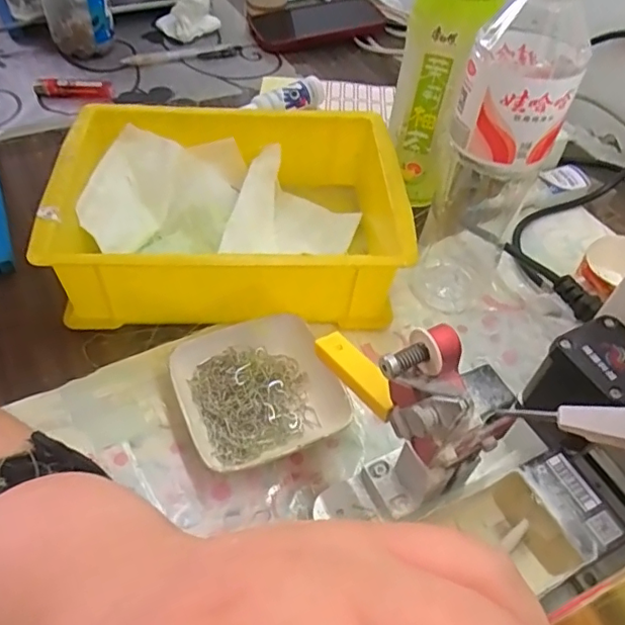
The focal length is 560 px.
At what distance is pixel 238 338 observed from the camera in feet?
1.235

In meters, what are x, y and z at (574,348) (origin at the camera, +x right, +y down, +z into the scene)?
(0.126, 0.017, 0.271)

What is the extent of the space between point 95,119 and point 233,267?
184mm

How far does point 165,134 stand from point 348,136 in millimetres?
149

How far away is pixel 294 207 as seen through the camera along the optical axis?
460 millimetres

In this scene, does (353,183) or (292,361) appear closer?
(292,361)

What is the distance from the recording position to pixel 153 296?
0.371 metres

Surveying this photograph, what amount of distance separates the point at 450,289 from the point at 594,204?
0.188 m

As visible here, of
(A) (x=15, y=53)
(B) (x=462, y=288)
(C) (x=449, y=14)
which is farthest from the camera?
(A) (x=15, y=53)

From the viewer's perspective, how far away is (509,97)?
0.300 metres

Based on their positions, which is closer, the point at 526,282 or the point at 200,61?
the point at 526,282

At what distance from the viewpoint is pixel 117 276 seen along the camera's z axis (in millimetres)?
346

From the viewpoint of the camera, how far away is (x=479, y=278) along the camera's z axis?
43.6 cm

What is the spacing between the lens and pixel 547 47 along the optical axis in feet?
0.937

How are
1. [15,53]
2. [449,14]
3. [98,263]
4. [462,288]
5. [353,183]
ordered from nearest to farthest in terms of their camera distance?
[98,263]
[449,14]
[462,288]
[353,183]
[15,53]

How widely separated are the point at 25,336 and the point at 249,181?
20.0 centimetres

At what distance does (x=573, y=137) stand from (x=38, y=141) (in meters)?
0.525

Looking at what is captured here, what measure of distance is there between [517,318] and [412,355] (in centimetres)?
22.8

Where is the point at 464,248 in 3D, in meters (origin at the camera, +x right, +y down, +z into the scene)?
(0.126, -0.053, 0.467)

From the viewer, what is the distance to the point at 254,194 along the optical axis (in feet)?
1.449

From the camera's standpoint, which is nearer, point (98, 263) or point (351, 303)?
point (98, 263)

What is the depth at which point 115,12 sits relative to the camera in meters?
0.645

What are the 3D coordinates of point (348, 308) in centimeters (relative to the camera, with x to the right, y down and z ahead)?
(2.5, -0.2, 39.1)
